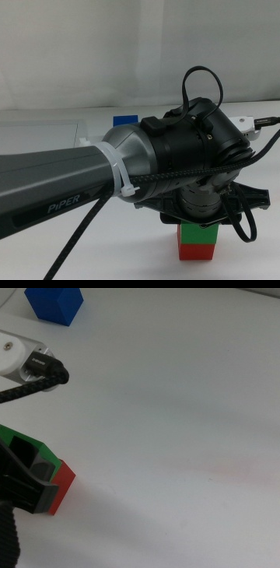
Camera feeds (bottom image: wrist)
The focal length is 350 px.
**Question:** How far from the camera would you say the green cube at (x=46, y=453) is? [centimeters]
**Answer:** 32.2 centimeters

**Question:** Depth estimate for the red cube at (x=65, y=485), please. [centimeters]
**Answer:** 39.2 centimeters

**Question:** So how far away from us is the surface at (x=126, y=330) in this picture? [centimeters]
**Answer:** 49.2 centimeters

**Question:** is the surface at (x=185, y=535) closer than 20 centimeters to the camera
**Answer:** no

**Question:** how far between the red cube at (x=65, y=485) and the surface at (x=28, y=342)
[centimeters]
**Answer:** 21.5 centimeters

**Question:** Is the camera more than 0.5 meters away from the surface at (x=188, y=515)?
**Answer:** no

